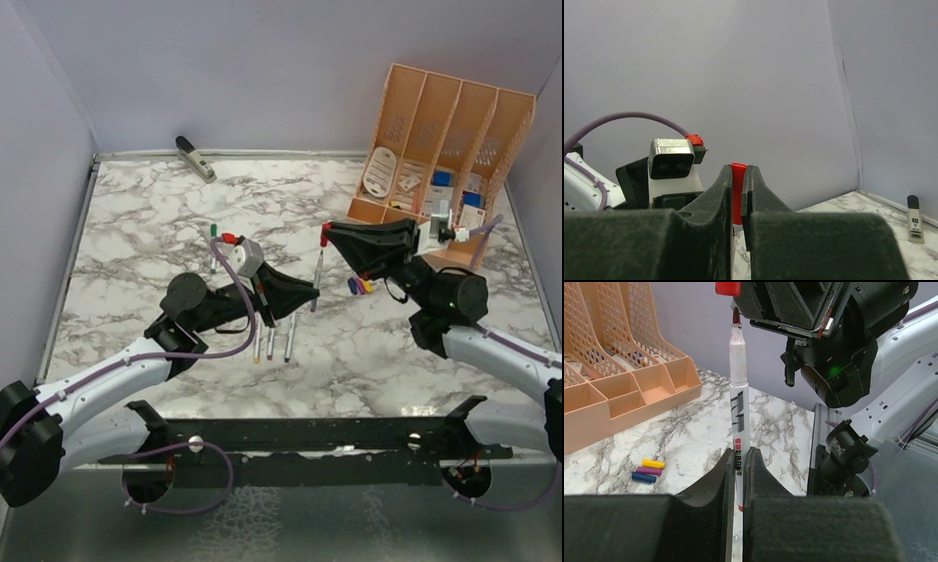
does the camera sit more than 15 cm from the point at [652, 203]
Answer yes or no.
Yes.
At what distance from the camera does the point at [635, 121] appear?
Approx. 66.3 cm.
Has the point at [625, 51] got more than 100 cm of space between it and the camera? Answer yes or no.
No.
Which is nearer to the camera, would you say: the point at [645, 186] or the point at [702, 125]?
The point at [645, 186].
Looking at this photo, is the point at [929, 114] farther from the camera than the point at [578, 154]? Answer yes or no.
Yes.
